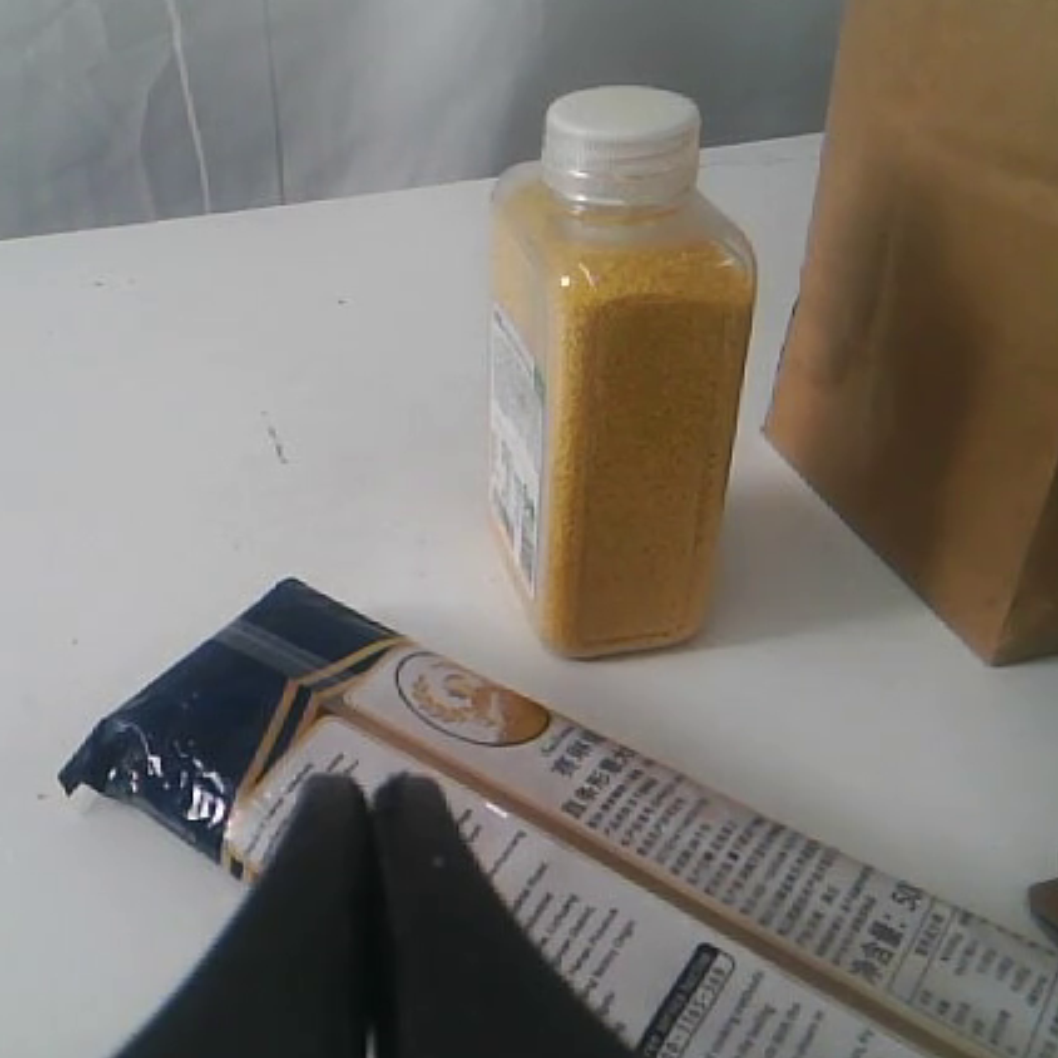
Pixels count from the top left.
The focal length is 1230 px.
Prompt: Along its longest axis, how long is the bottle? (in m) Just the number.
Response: 0.162

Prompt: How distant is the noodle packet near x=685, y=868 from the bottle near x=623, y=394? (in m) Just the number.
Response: 0.120

